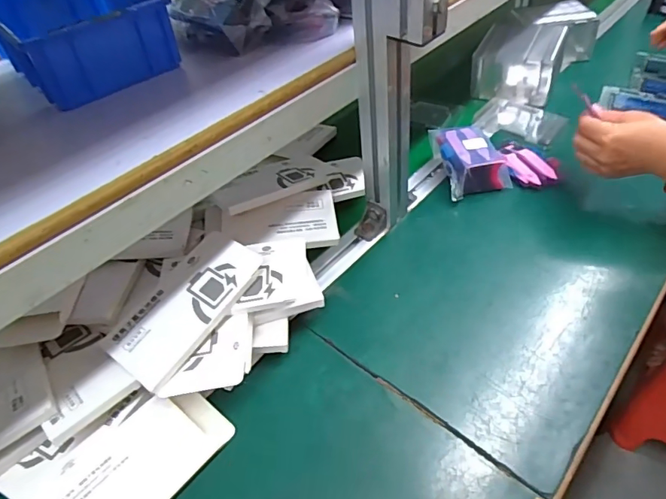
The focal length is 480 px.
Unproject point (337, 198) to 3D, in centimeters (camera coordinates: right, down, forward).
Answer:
(0.6, -6.5, 60.7)

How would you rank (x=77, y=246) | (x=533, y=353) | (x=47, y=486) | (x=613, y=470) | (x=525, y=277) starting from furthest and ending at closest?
(x=613, y=470) > (x=525, y=277) > (x=533, y=353) > (x=47, y=486) > (x=77, y=246)

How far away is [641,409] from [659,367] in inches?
4.30

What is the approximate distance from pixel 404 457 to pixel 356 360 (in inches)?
4.19

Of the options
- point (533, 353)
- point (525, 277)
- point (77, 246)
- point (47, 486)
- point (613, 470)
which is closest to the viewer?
point (77, 246)

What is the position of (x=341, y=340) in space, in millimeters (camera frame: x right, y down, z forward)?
(9, 97, 508)

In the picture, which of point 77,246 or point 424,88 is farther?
point 424,88

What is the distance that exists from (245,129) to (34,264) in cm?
19.1

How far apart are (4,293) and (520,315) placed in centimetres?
46.5

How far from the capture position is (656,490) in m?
1.00

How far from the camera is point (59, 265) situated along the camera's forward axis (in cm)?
34.0

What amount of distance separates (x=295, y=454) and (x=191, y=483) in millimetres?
91

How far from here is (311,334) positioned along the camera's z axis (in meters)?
0.51

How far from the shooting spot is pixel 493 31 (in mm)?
833

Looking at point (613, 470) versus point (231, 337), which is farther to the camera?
point (613, 470)

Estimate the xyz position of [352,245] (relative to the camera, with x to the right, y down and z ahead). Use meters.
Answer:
(0.025, -0.005, 0.604)

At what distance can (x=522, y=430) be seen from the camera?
16.93 inches

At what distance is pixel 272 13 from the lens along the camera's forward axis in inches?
19.08

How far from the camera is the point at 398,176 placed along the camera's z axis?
1.869 ft

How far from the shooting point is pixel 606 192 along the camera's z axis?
62.7 centimetres

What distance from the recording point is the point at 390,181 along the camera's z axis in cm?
56.1

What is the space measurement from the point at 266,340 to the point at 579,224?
1.363ft
